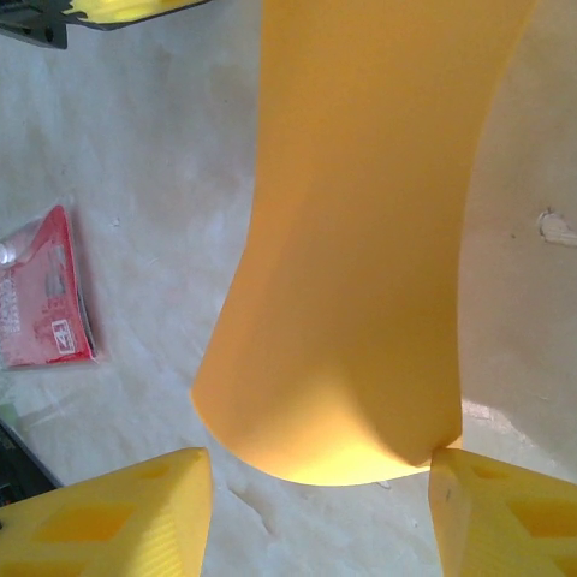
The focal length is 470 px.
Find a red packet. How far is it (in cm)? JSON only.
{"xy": [36, 311], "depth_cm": 26.3}
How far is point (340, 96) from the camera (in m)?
0.115
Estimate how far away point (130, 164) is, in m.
0.195
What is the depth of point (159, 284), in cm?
19.4
